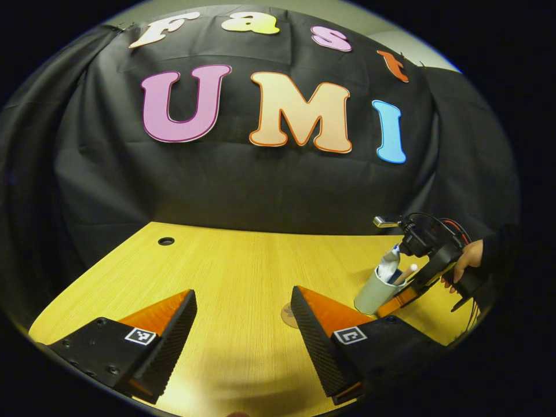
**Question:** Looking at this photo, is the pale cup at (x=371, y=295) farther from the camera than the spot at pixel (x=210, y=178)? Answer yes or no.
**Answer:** No

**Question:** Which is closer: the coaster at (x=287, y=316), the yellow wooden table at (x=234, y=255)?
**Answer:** coaster

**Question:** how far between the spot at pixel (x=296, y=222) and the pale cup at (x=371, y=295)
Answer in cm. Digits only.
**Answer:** 40.0

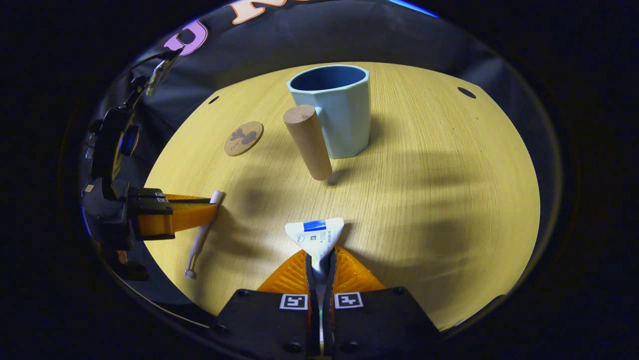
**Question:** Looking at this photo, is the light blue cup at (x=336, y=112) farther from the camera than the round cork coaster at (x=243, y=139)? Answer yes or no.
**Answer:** No

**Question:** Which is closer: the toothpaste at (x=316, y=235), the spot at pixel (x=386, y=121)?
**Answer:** toothpaste at (x=316, y=235)

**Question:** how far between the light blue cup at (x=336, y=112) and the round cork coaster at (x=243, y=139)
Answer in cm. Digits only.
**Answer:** 19.7

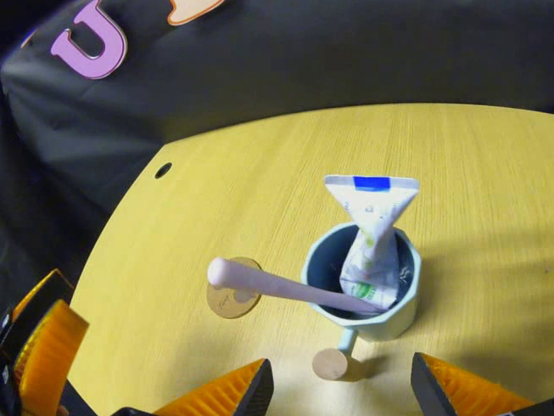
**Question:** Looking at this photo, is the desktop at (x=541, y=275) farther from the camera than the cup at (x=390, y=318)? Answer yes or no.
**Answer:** Yes

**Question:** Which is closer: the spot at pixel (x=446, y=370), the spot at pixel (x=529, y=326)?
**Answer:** spot at pixel (x=446, y=370)

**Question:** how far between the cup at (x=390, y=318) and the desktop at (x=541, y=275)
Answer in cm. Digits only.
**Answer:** 18.7

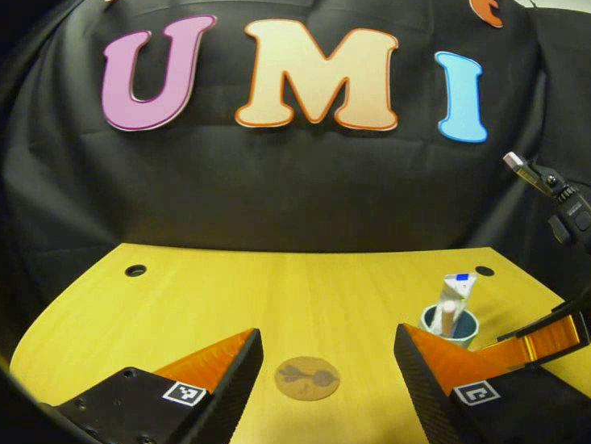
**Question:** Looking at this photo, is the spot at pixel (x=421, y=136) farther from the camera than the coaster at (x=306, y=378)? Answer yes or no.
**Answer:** Yes

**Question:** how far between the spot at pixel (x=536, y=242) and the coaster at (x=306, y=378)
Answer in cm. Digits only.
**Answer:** 87.1

